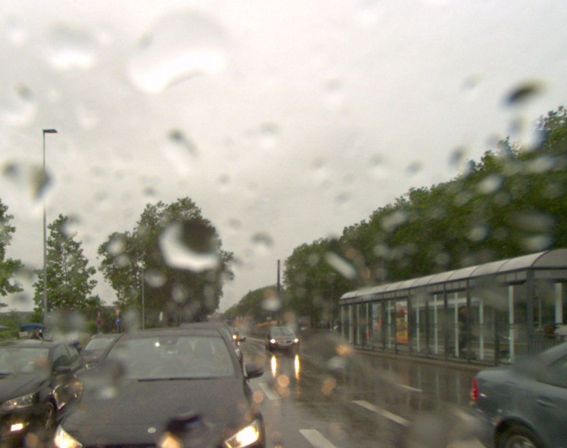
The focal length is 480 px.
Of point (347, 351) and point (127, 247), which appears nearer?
point (347, 351)

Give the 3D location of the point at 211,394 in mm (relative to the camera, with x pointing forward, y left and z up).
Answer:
(4133, 661, -1541)

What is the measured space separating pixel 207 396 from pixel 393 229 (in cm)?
6043

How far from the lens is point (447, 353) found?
16.8 metres

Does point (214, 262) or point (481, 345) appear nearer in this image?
point (481, 345)

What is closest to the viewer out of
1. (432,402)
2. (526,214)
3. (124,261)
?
(432,402)

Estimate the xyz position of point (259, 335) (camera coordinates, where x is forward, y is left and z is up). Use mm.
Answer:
(65009, 3576, -15308)

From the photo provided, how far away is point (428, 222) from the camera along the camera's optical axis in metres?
55.8

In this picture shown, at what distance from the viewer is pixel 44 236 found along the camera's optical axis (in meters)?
24.2

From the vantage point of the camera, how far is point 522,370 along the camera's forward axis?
14.4 feet

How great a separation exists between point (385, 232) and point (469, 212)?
70.7ft

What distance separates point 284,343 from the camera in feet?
90.0

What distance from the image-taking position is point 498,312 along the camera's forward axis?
47.2ft

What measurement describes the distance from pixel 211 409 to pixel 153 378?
6.51ft

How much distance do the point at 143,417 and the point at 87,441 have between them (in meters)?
0.56

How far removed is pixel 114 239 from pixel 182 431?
191 ft

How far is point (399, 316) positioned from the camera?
68.7 feet

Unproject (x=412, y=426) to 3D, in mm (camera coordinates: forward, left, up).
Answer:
(7386, -1979, -3144)

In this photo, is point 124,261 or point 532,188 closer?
point 532,188

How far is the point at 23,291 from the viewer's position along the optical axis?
19.1 meters

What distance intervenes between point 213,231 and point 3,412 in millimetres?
59914

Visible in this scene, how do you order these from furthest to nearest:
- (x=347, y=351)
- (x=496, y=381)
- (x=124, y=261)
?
(x=124, y=261)
(x=347, y=351)
(x=496, y=381)

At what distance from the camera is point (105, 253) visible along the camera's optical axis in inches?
2425
